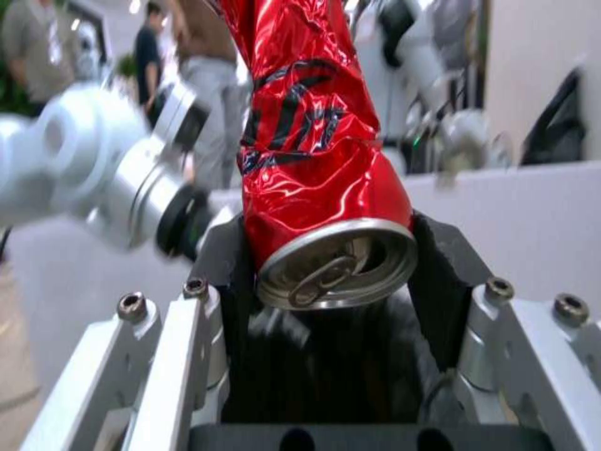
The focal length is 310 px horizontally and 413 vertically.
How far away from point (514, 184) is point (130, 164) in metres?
0.70

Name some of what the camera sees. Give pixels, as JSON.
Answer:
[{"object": "can", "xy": [313, 156]}]

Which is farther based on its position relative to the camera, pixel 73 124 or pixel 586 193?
pixel 586 193

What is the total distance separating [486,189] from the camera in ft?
2.08

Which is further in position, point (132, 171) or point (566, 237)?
point (566, 237)

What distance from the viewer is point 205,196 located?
32.8 centimetres

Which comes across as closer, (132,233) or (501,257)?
(132,233)

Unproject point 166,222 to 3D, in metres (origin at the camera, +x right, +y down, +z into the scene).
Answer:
(-0.134, -0.003, 0.306)

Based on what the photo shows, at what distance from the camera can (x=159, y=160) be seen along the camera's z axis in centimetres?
31.2

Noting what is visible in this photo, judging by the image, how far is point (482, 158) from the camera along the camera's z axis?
624 millimetres

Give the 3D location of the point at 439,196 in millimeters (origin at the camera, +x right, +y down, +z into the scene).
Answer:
(290, -48, 632)

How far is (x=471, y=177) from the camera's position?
0.63 meters

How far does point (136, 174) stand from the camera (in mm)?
306

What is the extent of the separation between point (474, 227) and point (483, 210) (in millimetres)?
32

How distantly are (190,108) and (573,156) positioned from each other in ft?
5.12

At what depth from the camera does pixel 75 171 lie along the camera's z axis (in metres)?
0.29

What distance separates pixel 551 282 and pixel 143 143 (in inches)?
32.55

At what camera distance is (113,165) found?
0.31 metres
